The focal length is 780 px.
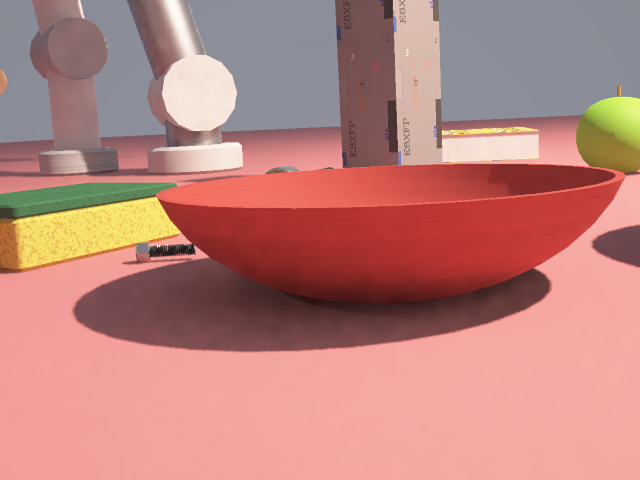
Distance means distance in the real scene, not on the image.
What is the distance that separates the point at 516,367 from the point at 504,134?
0.789 metres

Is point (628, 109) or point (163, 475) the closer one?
point (163, 475)

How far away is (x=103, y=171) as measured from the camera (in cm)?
110.5

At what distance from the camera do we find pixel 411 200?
35.8 cm

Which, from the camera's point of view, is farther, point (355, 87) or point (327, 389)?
point (355, 87)

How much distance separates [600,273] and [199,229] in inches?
5.83

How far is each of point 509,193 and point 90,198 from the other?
0.649 ft

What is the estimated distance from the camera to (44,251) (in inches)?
14.07

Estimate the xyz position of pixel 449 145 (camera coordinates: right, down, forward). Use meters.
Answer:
(0.158, -0.115, 0.952)

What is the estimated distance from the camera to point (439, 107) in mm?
756

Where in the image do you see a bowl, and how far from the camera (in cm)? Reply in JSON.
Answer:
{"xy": [392, 234], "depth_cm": 21.2}

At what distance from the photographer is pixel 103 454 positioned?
0.149 m

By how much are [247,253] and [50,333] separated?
6.7 centimetres

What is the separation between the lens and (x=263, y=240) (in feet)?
0.739

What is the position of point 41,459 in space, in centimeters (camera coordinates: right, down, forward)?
(-5.3, 4.2, 14.9)

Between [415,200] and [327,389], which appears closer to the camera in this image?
[327,389]

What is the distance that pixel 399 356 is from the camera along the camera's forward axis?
0.201 m

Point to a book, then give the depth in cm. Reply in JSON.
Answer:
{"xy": [490, 144], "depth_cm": 94.5}

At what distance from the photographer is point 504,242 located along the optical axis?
0.222m
